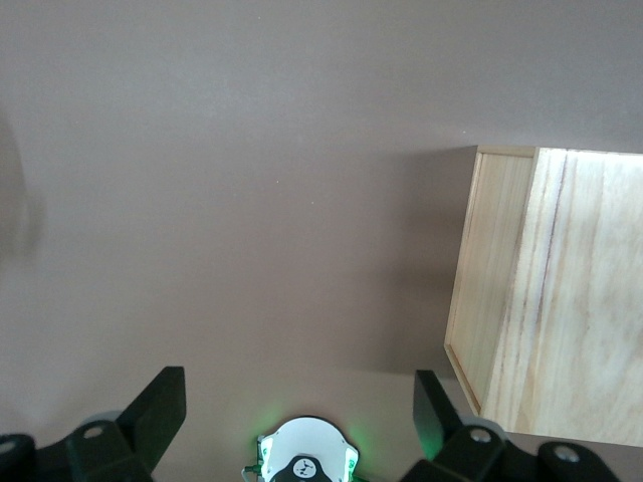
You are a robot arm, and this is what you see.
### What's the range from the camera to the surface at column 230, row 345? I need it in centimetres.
72.3

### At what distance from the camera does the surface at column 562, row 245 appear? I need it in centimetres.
41.8

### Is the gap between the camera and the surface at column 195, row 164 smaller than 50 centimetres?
No.

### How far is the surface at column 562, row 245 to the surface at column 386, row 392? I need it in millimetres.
433

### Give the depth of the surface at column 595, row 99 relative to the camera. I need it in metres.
0.575

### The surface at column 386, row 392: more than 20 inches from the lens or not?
Yes.

